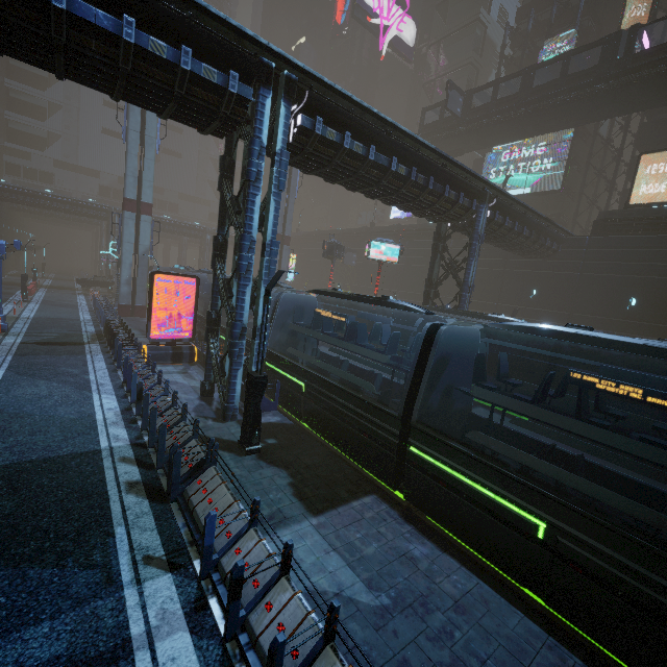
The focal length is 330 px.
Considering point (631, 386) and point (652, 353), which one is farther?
point (652, 353)

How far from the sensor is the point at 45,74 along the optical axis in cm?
7031

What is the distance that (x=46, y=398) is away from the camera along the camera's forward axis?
11977mm

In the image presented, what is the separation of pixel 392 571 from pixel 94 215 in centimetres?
5906

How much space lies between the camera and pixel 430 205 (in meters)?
17.5

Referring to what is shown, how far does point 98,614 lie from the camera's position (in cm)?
509

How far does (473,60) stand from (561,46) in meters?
18.6

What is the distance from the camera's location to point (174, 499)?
764 cm

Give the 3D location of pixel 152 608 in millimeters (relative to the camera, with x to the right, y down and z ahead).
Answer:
(-2874, 4365, 5301)

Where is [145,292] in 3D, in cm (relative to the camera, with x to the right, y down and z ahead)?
(-1705, -373, 3022)

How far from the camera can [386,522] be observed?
8.04 meters

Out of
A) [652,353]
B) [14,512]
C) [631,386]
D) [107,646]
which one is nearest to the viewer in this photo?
[107,646]

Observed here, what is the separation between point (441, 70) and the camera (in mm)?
54281

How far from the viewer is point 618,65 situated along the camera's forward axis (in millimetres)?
25266

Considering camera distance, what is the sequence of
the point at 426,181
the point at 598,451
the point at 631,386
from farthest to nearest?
the point at 426,181, the point at 598,451, the point at 631,386

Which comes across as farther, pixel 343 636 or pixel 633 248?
pixel 633 248

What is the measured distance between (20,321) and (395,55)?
7236 centimetres

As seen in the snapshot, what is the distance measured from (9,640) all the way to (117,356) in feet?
43.3

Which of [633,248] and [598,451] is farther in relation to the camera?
[633,248]

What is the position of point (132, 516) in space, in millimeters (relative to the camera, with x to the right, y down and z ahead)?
(-4279, 3901, 7113)

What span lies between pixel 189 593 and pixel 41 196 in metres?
57.3

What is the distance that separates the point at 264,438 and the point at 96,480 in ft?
15.5

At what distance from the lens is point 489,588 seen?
21.6 ft
